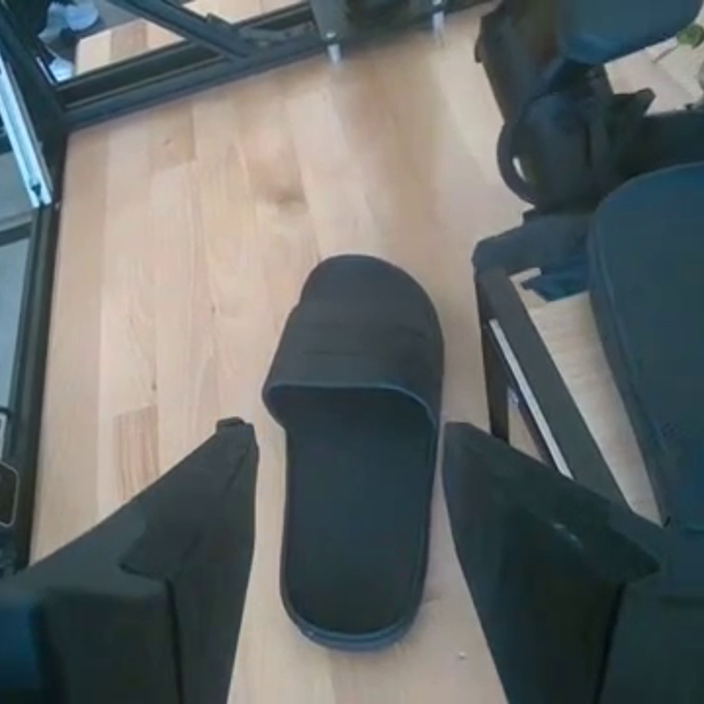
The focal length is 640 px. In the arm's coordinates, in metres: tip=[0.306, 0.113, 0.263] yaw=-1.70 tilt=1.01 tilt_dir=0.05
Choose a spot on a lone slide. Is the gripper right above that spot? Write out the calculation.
Lone slide: at (356, 440)
Where the gripper would land: (464, 689)
Offset right in the image ≈ -0.041 m
Offset up in the image ≈ 0.131 m
Image right, in the arm's axes = (cos(yaw), sin(yaw)) = (cos(-1.70), sin(-1.70)) = (-0.129, -0.992)
Image up, in the arm's axes = (-sin(yaw), cos(yaw)) = (0.992, -0.129)
Move = offset right × image right + offset up × image up = -0.041 × (-0.129, -0.992) + 0.131 × (0.992, -0.129) = (0.135, 0.024) m
New position = tip + move = (0.306, 0.113) + (0.135, 0.024) = (0.441, 0.137) m
Length of the move = √(0.135² + 0.024²) = 0.137 m
Lined up (within 0.02 m)? 0.137 ≥ 0.02, so no
